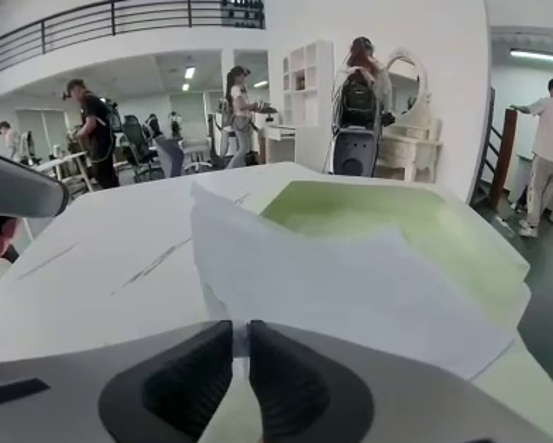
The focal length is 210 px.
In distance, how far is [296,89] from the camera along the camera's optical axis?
9.992 feet

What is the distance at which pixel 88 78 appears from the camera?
296.9 centimetres

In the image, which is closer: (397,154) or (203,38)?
(397,154)

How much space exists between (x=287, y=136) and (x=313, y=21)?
1.81 metres

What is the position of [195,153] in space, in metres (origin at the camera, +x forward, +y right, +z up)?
(3.855, -1.563, 1.349)

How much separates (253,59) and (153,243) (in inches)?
212.20

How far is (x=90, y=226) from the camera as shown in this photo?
1.105 feet

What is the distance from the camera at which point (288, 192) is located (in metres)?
0.35

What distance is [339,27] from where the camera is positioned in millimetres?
2118

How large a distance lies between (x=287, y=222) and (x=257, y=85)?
655.7cm

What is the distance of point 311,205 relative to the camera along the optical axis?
1.201 feet

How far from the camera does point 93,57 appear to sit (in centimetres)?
246.2

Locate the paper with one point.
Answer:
[350, 277]

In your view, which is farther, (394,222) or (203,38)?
(203,38)

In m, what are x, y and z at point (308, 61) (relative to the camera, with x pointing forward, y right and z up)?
(2.571, 0.505, 2.210)

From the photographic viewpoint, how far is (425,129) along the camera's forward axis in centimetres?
167.6

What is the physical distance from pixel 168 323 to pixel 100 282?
125mm
